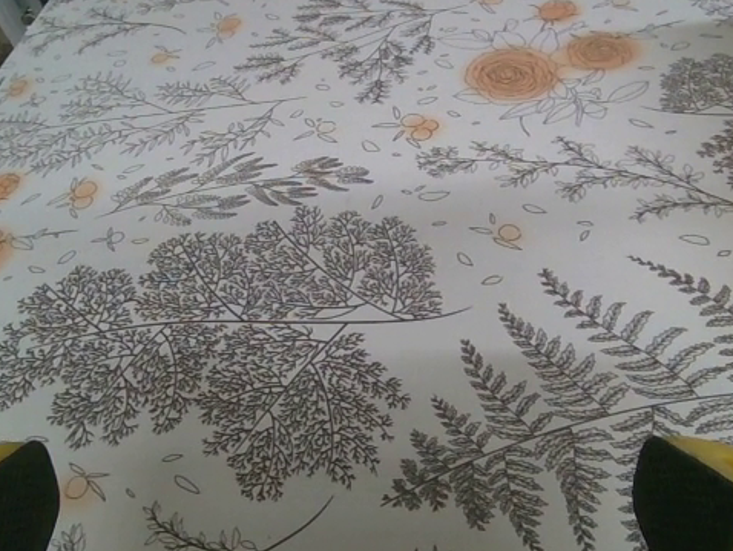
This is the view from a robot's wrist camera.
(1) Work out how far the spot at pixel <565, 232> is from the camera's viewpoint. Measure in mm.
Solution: roughly 209 mm
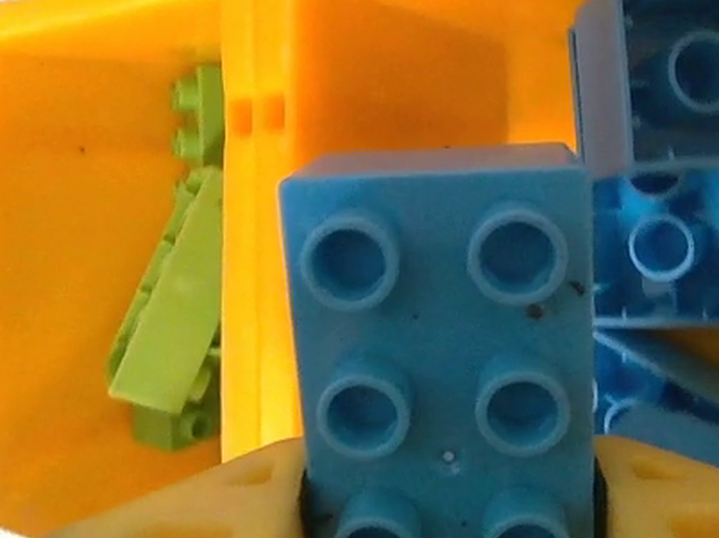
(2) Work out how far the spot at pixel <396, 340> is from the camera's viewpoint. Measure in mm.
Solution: roughly 75 mm
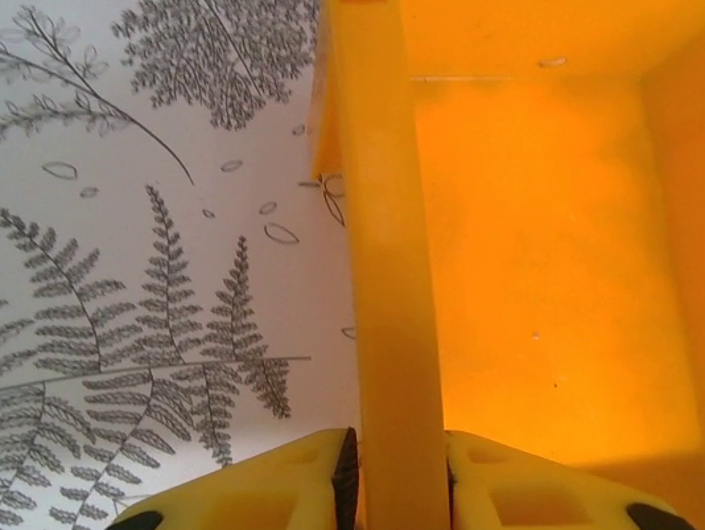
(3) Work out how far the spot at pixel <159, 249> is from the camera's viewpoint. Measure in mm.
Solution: roughly 140 mm
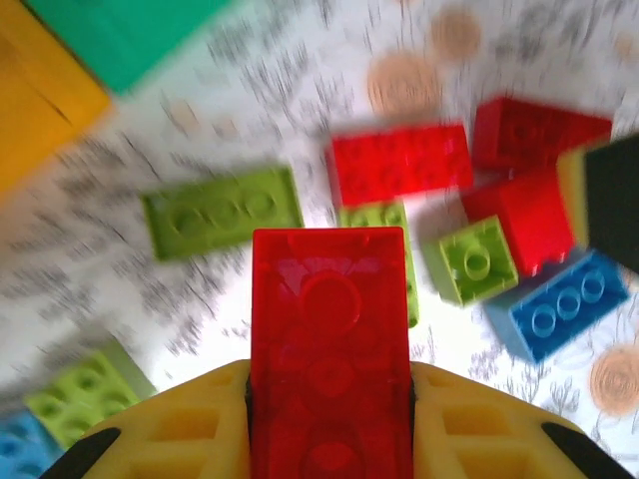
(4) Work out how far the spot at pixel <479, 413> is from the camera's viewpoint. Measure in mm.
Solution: roughly 69 mm
